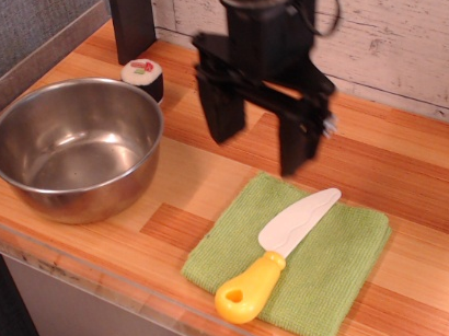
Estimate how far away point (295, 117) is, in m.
0.361
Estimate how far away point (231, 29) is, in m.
0.360
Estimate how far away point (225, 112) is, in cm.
41.6
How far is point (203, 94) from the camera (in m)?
0.405
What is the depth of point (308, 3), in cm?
36.6
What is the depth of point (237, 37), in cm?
36.1
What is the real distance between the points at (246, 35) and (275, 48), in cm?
1.7
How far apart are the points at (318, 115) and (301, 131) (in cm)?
1.3
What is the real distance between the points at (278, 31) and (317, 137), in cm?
7.0
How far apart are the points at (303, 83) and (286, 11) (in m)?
0.039
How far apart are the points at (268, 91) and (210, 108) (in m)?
0.043
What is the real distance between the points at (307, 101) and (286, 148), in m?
0.032
